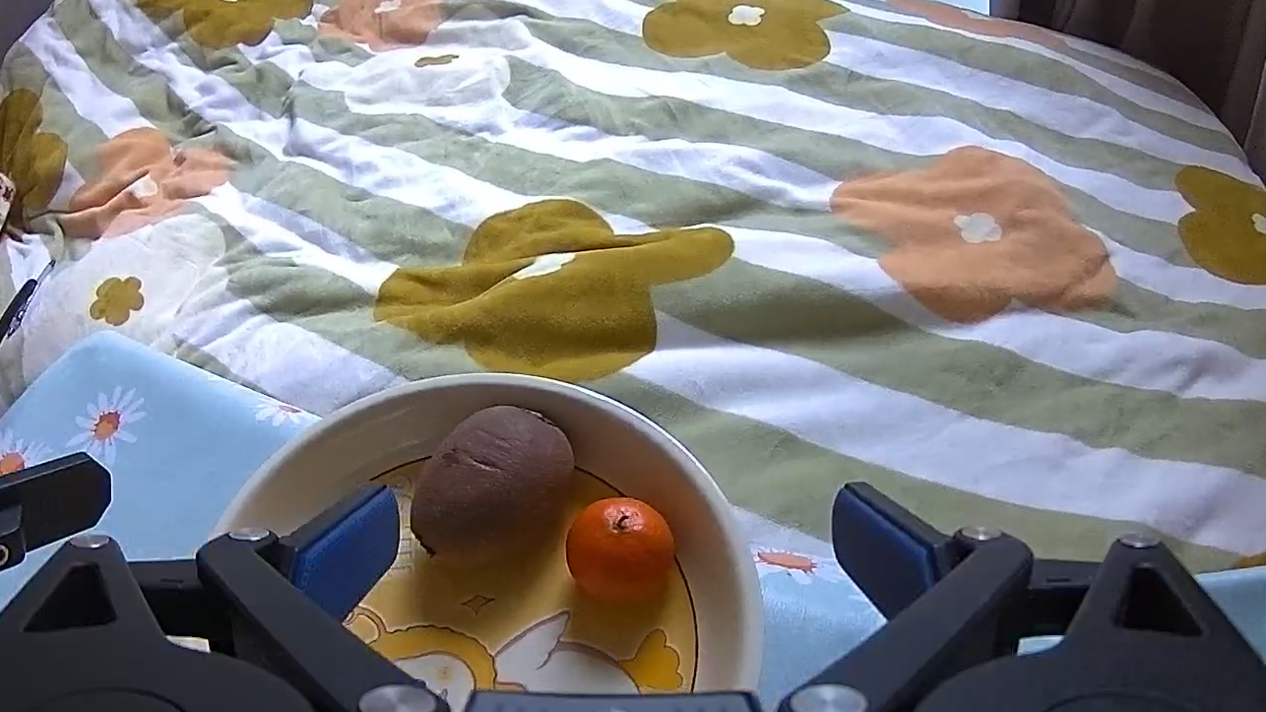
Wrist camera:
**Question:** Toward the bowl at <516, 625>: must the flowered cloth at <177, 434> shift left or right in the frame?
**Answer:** Right

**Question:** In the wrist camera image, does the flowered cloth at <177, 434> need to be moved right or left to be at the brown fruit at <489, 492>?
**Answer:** Right

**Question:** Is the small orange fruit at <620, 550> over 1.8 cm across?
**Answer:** Yes

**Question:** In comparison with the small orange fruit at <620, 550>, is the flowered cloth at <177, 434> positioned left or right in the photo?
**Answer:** Left

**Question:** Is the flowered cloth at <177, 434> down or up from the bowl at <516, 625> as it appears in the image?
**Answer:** Up

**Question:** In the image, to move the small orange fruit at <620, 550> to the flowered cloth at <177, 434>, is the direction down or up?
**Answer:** Up

